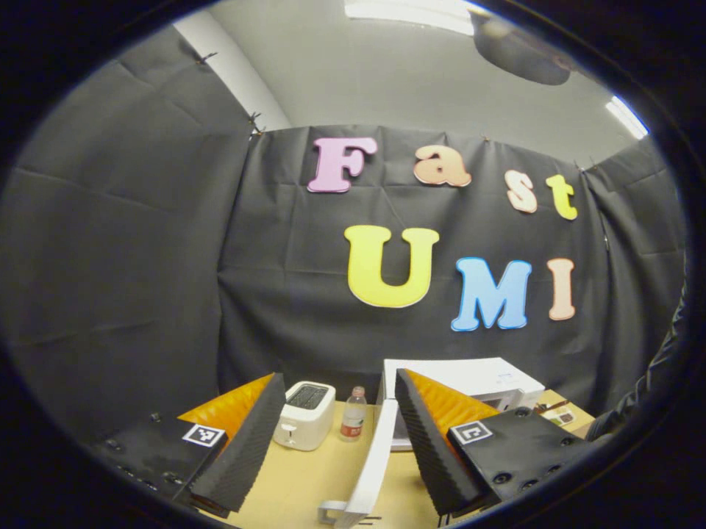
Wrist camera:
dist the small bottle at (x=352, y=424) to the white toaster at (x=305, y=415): 15.4 centimeters
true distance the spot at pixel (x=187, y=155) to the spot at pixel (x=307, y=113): 208.2 centimeters
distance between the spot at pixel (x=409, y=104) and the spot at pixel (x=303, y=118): 119.4 centimeters
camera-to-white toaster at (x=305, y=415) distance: 45.6 centimeters
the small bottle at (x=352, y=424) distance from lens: 51.2 centimeters
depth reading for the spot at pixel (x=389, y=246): 87.7 centimeters
